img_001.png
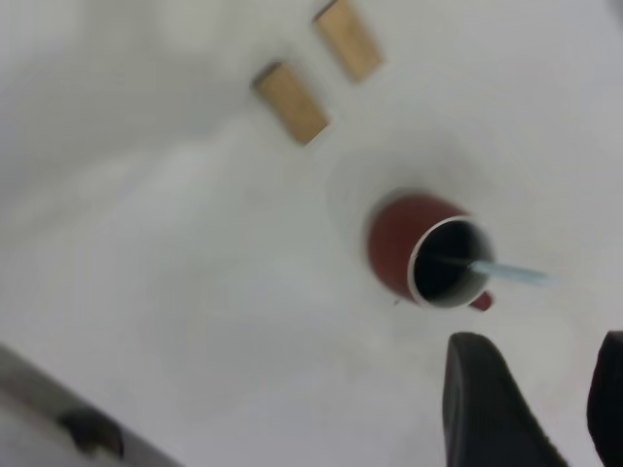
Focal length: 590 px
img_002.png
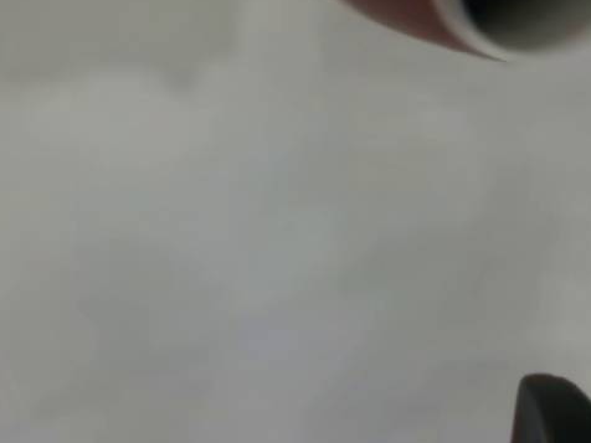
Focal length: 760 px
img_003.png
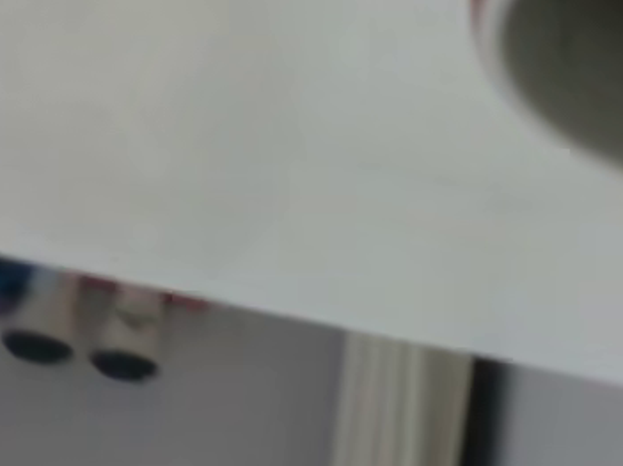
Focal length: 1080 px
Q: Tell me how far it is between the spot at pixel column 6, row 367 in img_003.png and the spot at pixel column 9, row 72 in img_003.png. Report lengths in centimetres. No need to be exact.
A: 121cm
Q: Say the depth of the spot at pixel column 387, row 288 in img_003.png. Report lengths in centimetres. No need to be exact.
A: 56cm
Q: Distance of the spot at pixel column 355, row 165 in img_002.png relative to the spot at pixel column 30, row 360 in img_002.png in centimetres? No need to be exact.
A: 15cm
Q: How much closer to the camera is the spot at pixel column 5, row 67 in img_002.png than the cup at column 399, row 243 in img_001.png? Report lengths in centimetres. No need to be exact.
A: 24cm
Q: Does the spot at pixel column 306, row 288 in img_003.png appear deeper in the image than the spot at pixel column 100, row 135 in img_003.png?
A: yes
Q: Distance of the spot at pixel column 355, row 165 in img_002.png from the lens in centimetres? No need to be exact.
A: 32cm
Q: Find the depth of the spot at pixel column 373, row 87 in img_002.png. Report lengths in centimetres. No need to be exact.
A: 30cm
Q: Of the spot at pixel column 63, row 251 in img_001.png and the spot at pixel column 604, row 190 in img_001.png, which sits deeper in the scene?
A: the spot at pixel column 604, row 190 in img_001.png
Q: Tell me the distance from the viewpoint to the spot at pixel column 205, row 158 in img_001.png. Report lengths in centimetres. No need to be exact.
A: 49cm
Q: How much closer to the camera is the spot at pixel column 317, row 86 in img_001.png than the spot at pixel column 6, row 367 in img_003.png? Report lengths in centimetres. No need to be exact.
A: 103cm
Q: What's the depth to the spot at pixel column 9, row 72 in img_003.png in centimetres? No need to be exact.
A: 39cm
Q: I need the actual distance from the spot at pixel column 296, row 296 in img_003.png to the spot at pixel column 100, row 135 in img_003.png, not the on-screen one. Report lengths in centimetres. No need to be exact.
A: 20cm
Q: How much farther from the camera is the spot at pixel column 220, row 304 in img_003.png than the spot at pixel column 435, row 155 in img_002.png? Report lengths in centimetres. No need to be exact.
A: 123cm
